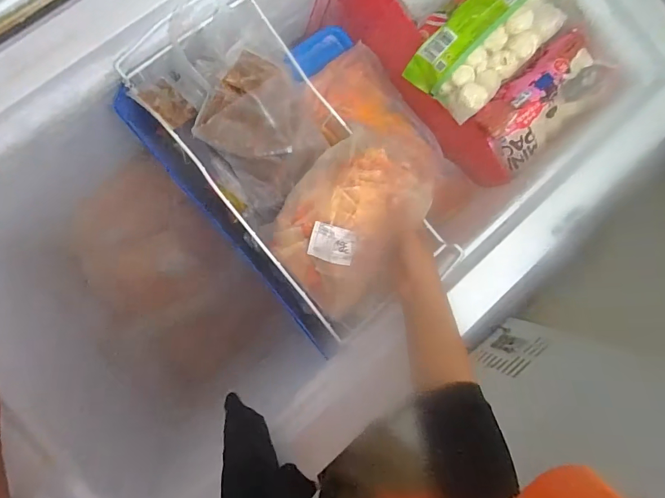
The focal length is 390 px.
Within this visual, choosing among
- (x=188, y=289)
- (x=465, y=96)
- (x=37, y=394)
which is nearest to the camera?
(x=37, y=394)

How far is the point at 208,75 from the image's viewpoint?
0.503m

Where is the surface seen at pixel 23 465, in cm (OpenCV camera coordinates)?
(-33.3, 23.2, 40.7)

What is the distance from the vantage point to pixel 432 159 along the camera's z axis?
0.756m

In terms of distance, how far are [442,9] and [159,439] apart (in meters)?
0.803

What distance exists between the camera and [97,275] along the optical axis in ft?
2.417

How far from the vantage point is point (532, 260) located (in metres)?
1.635

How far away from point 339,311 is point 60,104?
1.446ft

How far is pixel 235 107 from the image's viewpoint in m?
0.475

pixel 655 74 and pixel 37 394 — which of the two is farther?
pixel 655 74

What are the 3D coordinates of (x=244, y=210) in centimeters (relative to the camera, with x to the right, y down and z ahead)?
(-13.7, -6.0, 59.0)

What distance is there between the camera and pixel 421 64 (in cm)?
60.6

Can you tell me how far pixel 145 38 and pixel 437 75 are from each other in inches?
16.43

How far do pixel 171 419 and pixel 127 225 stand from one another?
37.9cm

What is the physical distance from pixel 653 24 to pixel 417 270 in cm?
53.0

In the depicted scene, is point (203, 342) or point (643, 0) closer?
point (643, 0)

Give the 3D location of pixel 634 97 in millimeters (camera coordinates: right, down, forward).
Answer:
(454, -231, 633)

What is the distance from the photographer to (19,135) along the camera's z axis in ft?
1.408

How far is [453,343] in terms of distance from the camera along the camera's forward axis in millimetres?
451

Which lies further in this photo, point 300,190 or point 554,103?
point 554,103

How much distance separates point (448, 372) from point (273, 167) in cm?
32.1

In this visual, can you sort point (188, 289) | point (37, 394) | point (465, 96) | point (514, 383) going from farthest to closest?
1. point (514, 383)
2. point (188, 289)
3. point (465, 96)
4. point (37, 394)

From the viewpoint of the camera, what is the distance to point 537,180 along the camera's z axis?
24.29 inches
